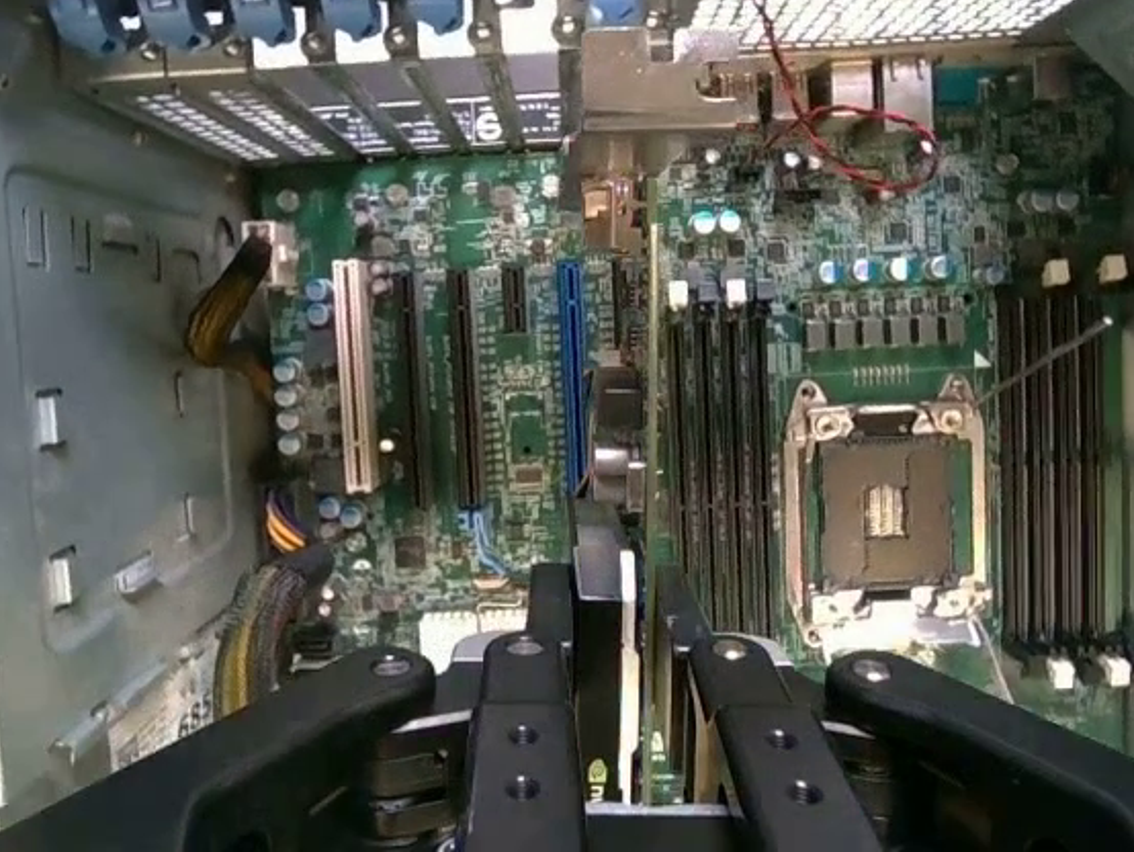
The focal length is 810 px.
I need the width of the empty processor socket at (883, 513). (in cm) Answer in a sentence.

The empty processor socket at (883, 513) measures 7.8 cm across.

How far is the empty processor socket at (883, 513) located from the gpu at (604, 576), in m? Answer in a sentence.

The estimated distance from the gpu at (604, 576) to the empty processor socket at (883, 513) is 0.208 m.

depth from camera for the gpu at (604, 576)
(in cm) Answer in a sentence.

From the lens, the gpu at (604, 576) is about 13.6 cm away.

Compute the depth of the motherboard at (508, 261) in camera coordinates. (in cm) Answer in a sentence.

The camera sees the motherboard at (508, 261) at a depth of 30.7 cm.

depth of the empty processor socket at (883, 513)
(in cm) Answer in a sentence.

The distance between the lens and the empty processor socket at (883, 513) is 30.5 cm.

